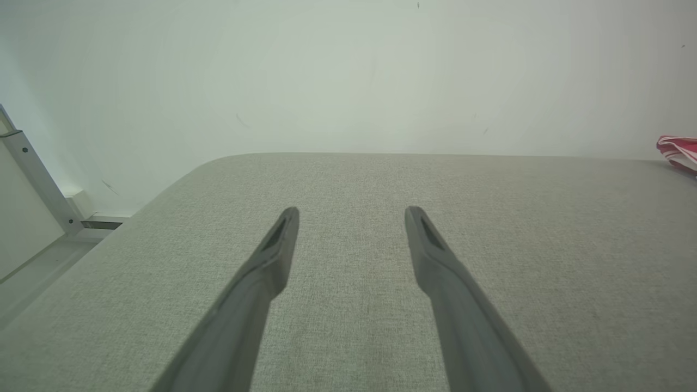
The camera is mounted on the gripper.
Measured from the camera, the point at (202,247) is 27.5 centimeters away.
Measured from the camera, the point at (179,165) is 71.6 centimeters away.
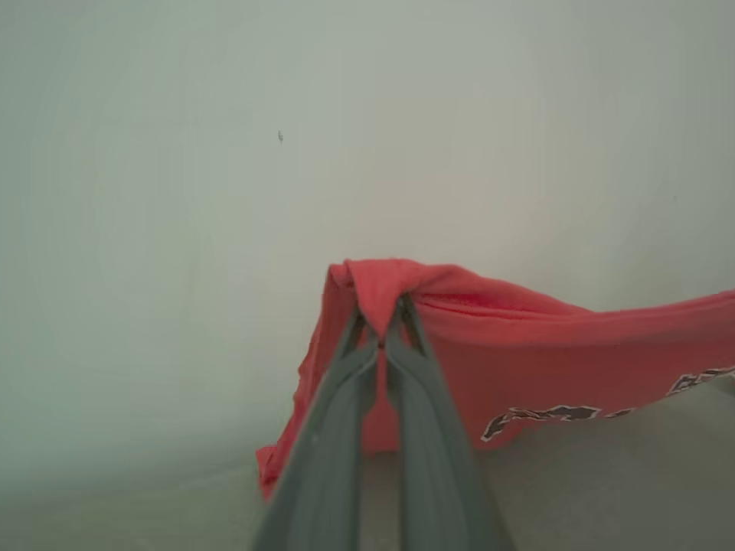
Measured from the camera, the pale plain wall near (191,191) is 33.4 centimeters away.
Measured from the camera, the point at (109,298) is 33.5 centimeters away.
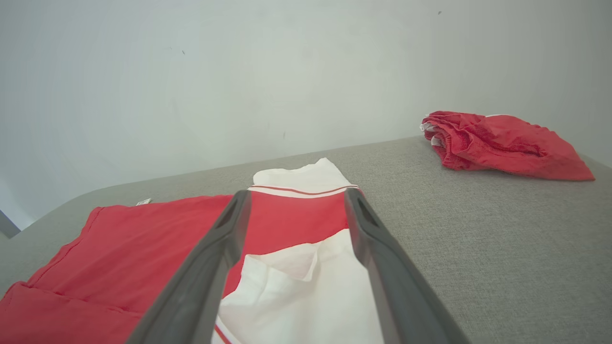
Measured from the camera, the point at (94,247) is 28.7 centimeters away.
Measured from the camera, the folded white sleeve near (306,282) is 19.5 centimeters away.
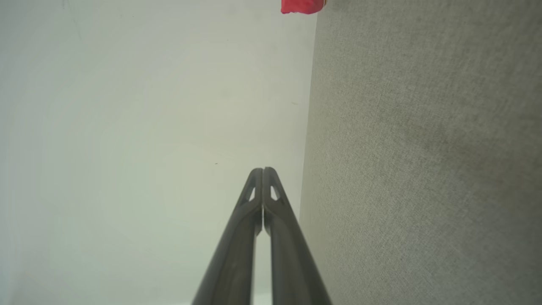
Measured from the camera, the point at (501,117) is 9.9 centimeters away.
Measured from the camera, the point at (268,66) is 48.9 centimeters away.
